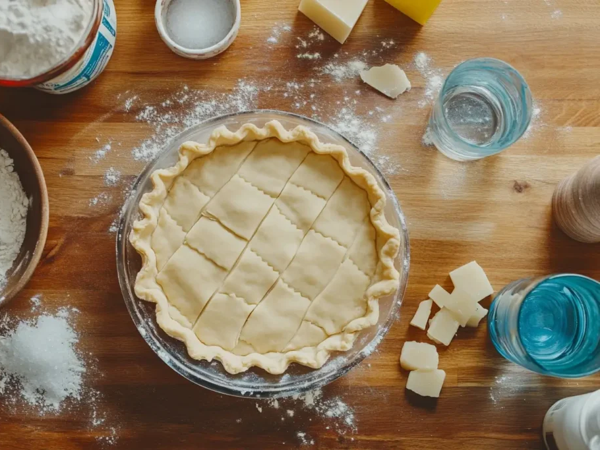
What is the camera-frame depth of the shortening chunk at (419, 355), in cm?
83.5
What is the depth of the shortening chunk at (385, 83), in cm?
85.0
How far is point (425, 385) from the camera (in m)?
0.835
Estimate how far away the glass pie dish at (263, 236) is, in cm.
81.4
